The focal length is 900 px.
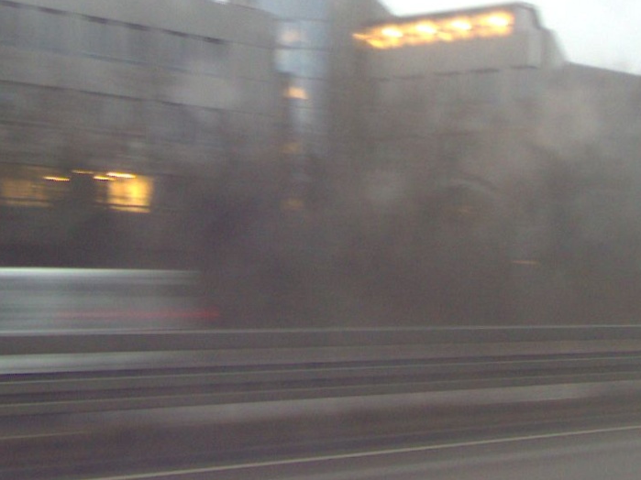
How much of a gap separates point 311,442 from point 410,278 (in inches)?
1202

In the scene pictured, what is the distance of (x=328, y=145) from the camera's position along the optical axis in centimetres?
3477

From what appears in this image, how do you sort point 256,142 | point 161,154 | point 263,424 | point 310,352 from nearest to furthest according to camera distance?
1. point 263,424
2. point 310,352
3. point 256,142
4. point 161,154

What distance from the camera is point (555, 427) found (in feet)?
35.2

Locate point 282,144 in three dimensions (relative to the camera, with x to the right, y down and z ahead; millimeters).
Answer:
(-1518, -3610, 35669)

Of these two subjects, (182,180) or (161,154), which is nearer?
(182,180)

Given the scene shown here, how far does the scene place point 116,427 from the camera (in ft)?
30.6

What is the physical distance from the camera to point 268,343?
1008 centimetres

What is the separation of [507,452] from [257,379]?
2.62 meters

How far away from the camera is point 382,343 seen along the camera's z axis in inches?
426

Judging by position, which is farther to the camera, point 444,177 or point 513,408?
point 444,177

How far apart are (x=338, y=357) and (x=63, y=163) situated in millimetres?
20698

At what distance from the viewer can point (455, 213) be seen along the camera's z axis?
40.1 m

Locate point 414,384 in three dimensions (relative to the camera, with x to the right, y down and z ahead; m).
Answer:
(1.08, 1.63, 10.73)

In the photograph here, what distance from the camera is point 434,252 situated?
39793 mm

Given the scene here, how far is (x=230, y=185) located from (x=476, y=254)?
500 inches

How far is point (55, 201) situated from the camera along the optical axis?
2972 centimetres

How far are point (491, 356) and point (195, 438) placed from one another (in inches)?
174

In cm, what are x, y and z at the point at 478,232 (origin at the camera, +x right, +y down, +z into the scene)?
(656, -28, 3909)

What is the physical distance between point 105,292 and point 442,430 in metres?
4.64

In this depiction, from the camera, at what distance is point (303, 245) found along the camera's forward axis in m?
34.9

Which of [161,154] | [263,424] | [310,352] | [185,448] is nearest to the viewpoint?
[185,448]

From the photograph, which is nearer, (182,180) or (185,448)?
(185,448)
